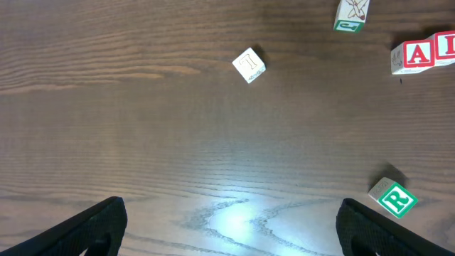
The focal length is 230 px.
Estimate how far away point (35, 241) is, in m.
0.06
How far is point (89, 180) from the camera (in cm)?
37.3
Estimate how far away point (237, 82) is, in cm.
32.2
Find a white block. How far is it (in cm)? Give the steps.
Pixel: (348, 14)
Edge pixels: (337, 12), (366, 18)
Size in pixels = √((366 - 337)² + (18 - 12)²) = 30 px
Physical size ≈ 3.3 cm
Distance from the camera = focal length × physical size / size in pixels = 230 × 3.3 / 30 = 25.3 cm
